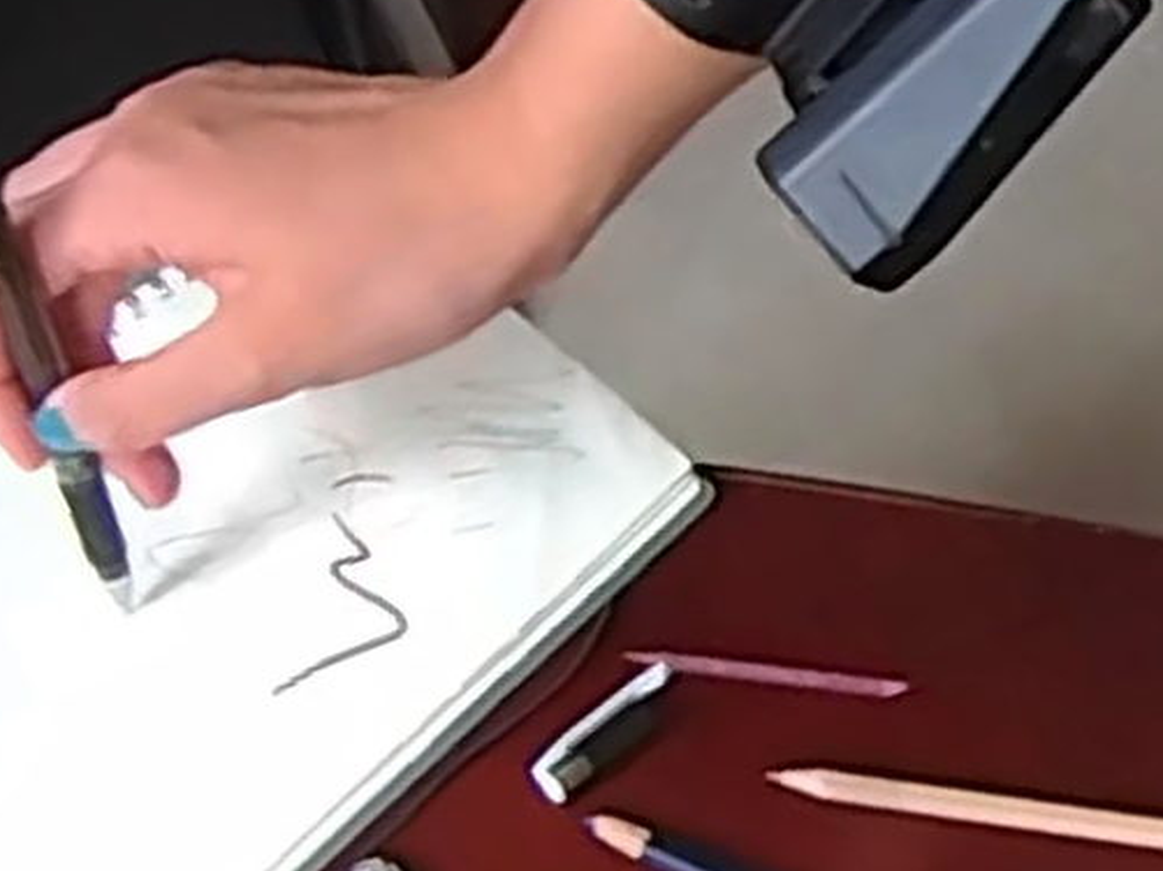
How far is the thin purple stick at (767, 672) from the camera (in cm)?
46.2
